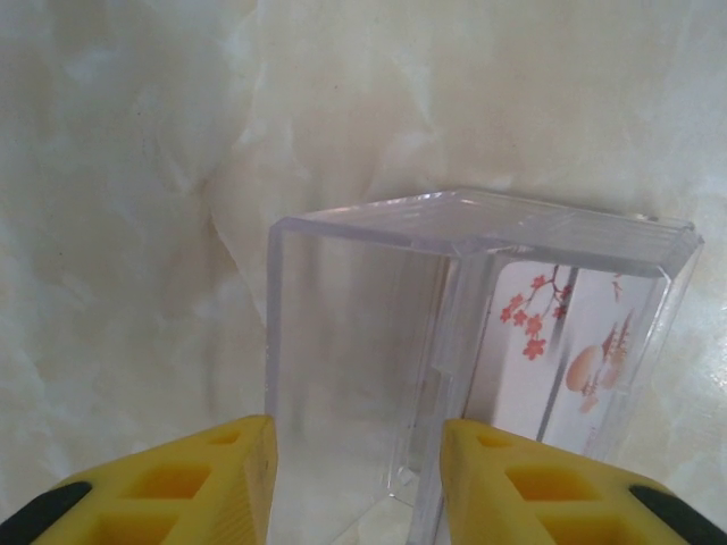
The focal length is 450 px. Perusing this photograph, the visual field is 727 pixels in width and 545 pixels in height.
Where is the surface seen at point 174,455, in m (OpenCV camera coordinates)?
(-0.030, 0.029, 0.072)

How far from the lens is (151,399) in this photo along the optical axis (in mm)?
181

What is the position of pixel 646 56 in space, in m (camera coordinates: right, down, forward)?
(0.070, -0.053, 0.107)

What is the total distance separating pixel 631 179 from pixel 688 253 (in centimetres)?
2.5

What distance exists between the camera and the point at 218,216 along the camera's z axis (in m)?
0.147

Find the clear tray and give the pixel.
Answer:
(376,234)

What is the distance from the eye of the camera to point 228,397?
172 mm

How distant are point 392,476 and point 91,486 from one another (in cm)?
12.3

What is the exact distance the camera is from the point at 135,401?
7.24 inches

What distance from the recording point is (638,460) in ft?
0.464

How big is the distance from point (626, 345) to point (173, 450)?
11.6cm

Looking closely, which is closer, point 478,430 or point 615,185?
point 478,430

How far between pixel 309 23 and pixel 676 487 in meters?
0.180

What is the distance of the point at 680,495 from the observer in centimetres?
14.2

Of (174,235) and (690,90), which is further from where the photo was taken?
(174,235)

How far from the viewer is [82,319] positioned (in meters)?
0.176

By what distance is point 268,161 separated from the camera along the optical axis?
0.137m

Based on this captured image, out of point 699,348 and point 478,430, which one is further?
point 699,348
